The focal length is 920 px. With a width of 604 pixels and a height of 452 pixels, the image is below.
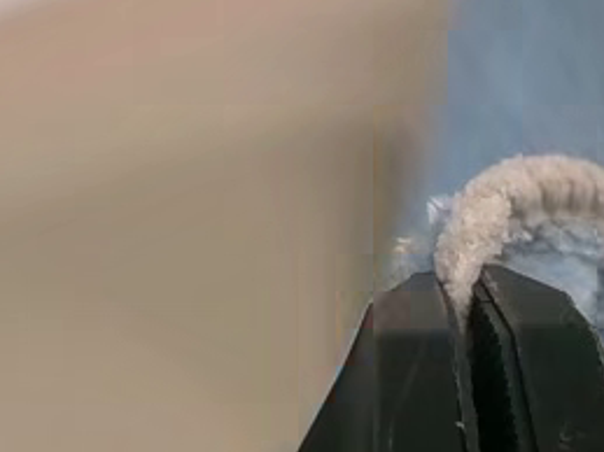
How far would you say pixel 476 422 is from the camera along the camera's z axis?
0.240ft

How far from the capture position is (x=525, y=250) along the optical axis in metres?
0.117

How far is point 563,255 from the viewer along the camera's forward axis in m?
0.119

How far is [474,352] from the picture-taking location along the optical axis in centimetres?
8.2

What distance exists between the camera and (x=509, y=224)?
0.105 metres

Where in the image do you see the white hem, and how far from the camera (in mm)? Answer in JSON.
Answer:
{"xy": [560, 206], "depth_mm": 117}
